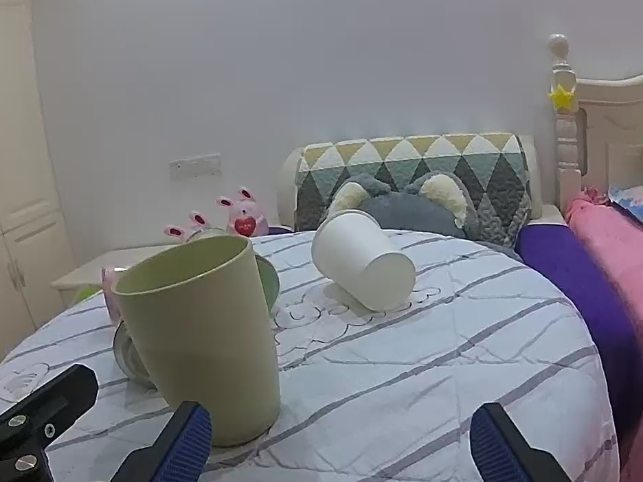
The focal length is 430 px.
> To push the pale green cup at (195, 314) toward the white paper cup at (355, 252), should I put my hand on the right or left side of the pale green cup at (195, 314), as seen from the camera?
Left
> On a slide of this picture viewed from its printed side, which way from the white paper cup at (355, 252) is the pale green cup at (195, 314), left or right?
Left
